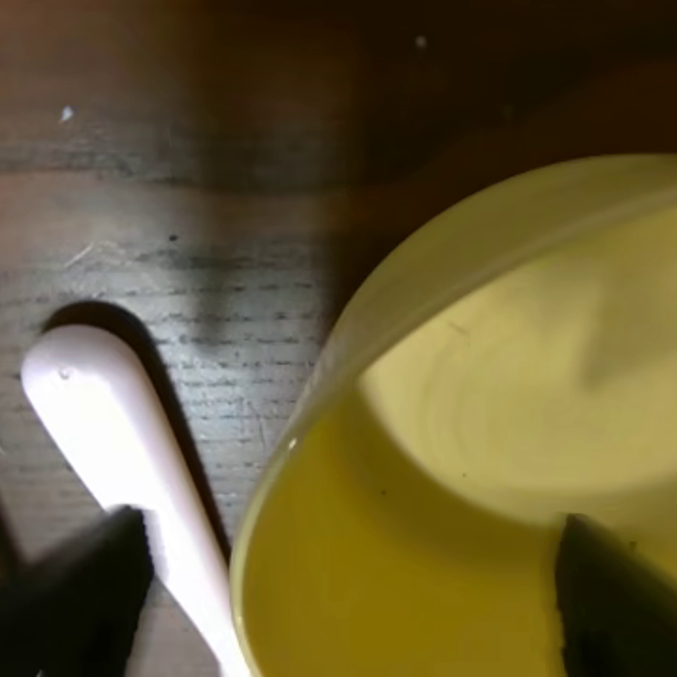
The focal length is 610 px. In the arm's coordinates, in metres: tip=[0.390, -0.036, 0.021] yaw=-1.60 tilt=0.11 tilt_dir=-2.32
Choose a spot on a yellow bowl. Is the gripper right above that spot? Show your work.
Yellow bowl: at (636, 350)
Spot straight below the gripper: (335, 475)
Offset right in the image ≈ 0.057 m
Offset up in the image ≈ 0.019 m
Image right, in the arm's axes = (cos(yaw), sin(yaw)) = (cos(-1.60), sin(-1.60)) = (-0.029, -1.000)
Image up, in the arm's axes = (-sin(yaw), cos(yaw)) = (1.000, -0.029)
Move = offset right × image right + offset up × image up = 0.057 × (-0.029, -1.000) + 0.019 × (1.000, -0.029) = (0.017, -0.058) m
Goal = tip + move = (0.390, -0.036) + (0.017, -0.058) = (0.407, -0.094) m
Length of the move = √(0.017² + (-0.058)²) = 0.060 m
Lined up (within 0.02 m)? 0.060 ≥ 0.02, so no
